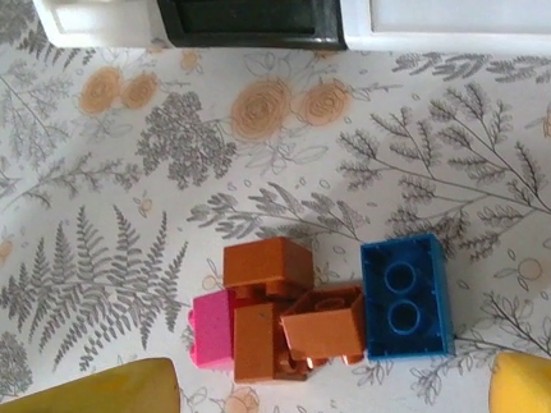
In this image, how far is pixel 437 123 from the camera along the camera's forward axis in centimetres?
23.8

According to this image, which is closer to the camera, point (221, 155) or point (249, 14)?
point (249, 14)

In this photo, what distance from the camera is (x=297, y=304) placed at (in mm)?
217

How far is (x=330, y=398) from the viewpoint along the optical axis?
22.1 cm

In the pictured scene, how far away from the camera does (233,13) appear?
0.276 m

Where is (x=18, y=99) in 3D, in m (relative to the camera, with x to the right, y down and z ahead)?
(-0.210, -0.089, 0.429)

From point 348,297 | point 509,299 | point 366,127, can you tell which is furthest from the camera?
point 366,127

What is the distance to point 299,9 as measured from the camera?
0.821 feet

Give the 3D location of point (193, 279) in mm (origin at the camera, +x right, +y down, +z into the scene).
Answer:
(-44, 40, 280)

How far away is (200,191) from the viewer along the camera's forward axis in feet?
0.982

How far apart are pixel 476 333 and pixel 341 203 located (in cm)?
8.8

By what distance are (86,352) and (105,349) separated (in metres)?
0.015

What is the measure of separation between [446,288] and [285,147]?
0.392 feet

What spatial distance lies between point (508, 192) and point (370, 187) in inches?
2.57

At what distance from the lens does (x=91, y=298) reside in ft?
1.028

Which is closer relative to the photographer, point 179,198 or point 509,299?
point 509,299

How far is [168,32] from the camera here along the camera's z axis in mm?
304

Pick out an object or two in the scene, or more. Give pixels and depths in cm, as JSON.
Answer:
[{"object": "loose bricks", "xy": [312, 313], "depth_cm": 19.9}]
